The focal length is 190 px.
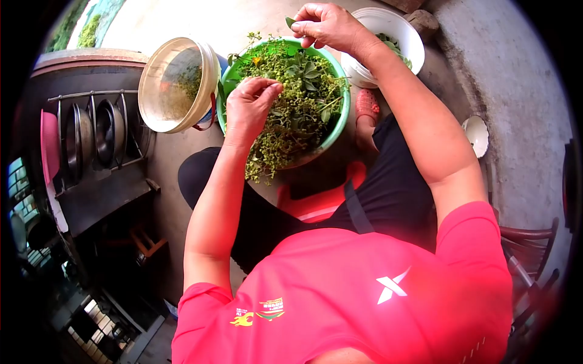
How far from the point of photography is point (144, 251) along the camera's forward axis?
2.817 feet

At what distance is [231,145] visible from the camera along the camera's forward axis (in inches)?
10.53

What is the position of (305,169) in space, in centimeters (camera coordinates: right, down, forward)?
(5.1, -6.8, 81.5)

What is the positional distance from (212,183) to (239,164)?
0.054 meters

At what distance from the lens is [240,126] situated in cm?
25.8

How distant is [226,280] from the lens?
0.847 ft

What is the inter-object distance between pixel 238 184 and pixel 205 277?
16.2cm

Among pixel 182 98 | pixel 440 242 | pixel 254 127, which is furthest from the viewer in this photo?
pixel 182 98

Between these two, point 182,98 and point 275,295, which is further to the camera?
point 182,98

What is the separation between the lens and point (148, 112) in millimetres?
447

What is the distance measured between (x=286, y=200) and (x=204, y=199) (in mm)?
407

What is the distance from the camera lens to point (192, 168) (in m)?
0.364

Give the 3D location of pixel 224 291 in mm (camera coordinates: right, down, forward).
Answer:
(-100, 154, 226)

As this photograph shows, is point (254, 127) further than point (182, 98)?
No

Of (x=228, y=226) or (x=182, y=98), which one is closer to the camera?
(x=228, y=226)

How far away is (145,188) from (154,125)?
0.666m

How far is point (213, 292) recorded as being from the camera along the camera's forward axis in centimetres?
21.4

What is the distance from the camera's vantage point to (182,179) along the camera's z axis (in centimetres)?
36.0

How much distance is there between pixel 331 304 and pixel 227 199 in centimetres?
21.1

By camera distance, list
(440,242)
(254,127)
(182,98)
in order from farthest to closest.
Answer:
(182,98) > (254,127) > (440,242)

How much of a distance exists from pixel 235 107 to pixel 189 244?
0.236 meters

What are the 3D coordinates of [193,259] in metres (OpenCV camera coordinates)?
(-0.162, 0.121, 0.255)

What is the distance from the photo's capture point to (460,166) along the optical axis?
0.169 metres
